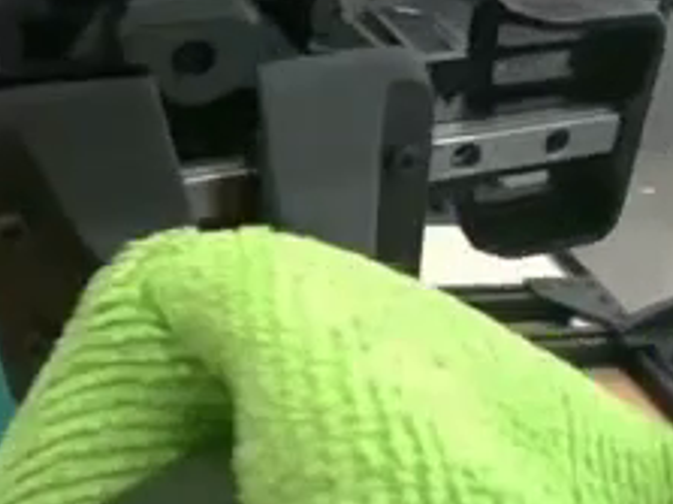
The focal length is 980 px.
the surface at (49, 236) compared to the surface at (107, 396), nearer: The surface at (107, 396).
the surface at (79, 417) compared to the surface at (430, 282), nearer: The surface at (79, 417).
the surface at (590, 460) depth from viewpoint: 9.4 cm.
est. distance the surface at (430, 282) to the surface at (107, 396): 56.7 cm.
